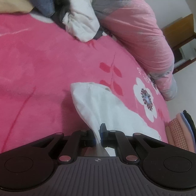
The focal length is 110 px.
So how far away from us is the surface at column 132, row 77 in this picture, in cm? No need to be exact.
47

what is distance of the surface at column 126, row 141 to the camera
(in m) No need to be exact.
0.08

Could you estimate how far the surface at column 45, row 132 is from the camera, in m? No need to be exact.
0.12

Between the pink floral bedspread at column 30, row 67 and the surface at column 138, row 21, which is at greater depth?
surface at column 138, row 21

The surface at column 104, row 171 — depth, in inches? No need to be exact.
2

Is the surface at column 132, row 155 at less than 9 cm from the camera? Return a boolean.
True

